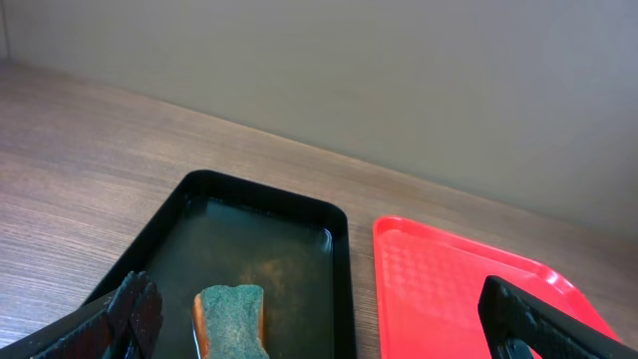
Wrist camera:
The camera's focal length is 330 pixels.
Query: What is the remaining forward travel for the fingers to reach the sponge near x=231, y=319?
Result: roughly 9.7 cm
Query: Please say if the sponge near x=231, y=319 is on the left or right of the tool.
Result: left
Query: For the tool to point directly at the sponge near x=231, y=319, does it move up or down in the camera picture?
Result: down
